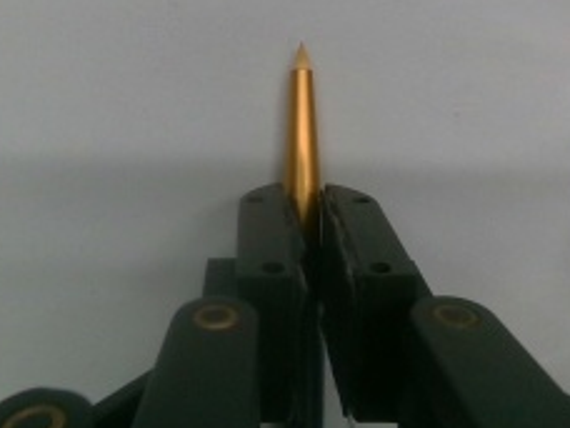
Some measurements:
> Distance of the spot at (431, 178) relative to the pen at (301, 128)?
About 3.0 cm, straight-line.
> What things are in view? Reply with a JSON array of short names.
["pen or pencil", "black gripper", "plain pale grey surface"]
> For this image, determine the depth of the pen at (301, 128).
Approximately 10.8 cm.
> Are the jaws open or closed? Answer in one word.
Closed
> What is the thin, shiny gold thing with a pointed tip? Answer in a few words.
A pen or pencil
> What is the distance between the spot at (451, 314) and the spot at (288, 211), measured point to point?
Estimated: 3.0 cm.
> Can you measure the spot at (26, 83) to the spot at (546, 274)?
11.5 cm or so.
